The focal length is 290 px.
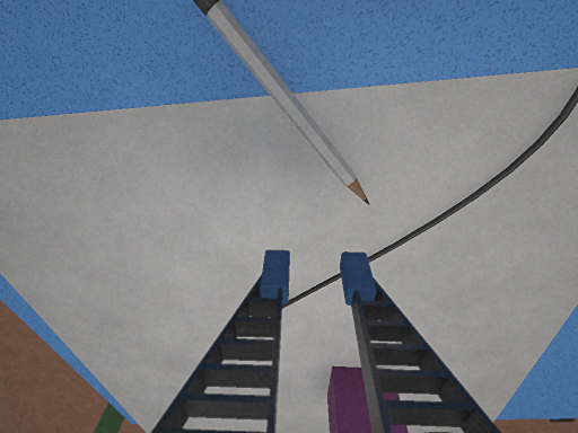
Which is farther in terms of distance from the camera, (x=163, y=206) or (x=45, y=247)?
(x=45, y=247)

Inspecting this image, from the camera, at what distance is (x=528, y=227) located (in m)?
0.181

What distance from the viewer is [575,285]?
8.20 inches

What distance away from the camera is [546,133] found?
5.73 inches

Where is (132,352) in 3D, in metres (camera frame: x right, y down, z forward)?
(-0.153, 0.133, 0.284)

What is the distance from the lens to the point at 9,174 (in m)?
0.175

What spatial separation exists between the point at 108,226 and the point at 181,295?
7.7 centimetres

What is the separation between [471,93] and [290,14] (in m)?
0.093

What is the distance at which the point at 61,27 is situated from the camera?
13.1 cm

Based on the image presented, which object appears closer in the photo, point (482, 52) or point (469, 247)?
point (482, 52)

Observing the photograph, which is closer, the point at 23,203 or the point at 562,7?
the point at 562,7

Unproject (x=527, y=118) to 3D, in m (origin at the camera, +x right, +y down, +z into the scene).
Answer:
(0.120, -0.049, 0.145)

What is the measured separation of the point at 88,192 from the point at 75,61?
7.6 cm

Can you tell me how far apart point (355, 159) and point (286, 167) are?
0.127ft

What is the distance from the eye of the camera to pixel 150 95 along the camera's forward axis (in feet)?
0.480

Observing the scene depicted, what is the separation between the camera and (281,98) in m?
0.136

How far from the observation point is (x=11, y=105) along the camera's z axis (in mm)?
152
